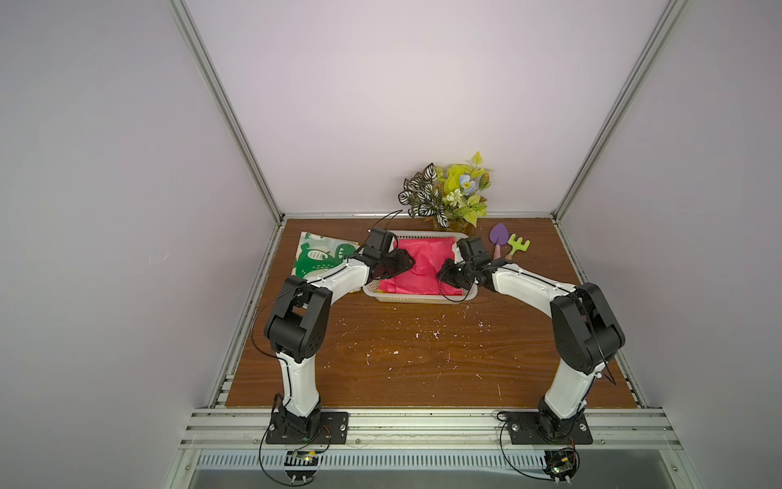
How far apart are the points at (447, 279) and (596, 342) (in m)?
0.406
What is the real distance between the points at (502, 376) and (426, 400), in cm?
22.7
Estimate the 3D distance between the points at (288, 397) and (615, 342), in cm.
62.7
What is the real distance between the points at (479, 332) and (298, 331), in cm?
59.4
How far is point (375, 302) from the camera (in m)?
0.976
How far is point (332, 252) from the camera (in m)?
1.057
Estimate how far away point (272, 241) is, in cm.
122.4
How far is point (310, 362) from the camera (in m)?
0.591
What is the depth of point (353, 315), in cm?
96.0
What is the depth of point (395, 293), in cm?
90.6
